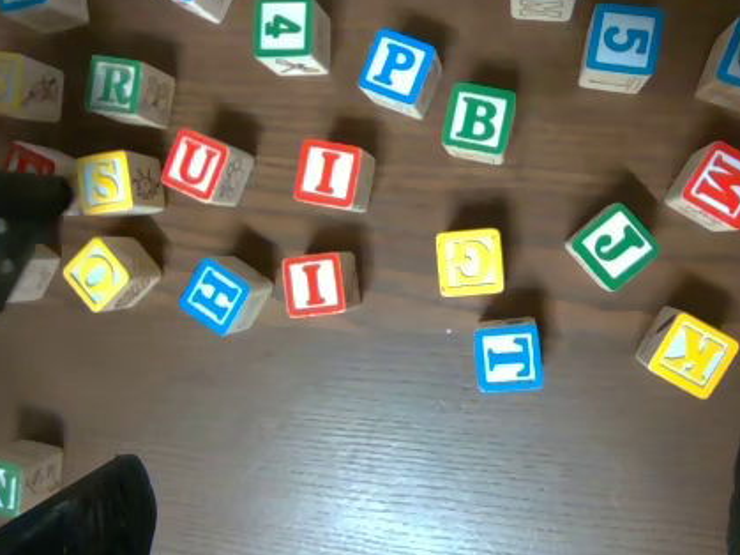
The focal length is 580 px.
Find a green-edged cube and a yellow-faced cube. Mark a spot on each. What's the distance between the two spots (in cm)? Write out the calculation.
Green-edged cube: at (613, 246), depth ≈ 25.9 cm
Yellow-faced cube: at (468, 250), depth ≈ 27.0 cm
Offset across the image ≈ 6.5 cm
Depth offset = 27.0 - 25.9 = 1.1 cm
Straight-line distance = √(offset across the image² + depth offset²) = √(6.5² + 1.1²) = 6.6 cm
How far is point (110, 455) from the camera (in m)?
0.34
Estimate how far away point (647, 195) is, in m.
0.28
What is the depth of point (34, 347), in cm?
34.3
